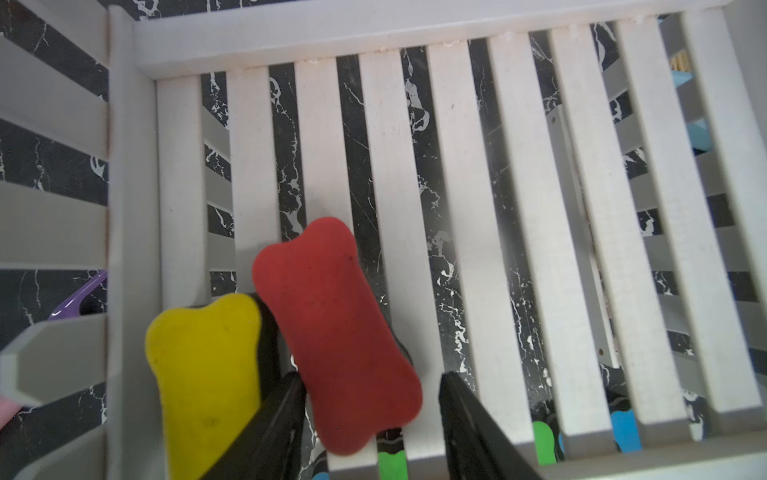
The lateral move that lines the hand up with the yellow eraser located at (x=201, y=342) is 2 in left.
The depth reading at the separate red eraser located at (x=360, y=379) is 3 in.
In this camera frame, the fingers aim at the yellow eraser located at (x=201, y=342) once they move up.
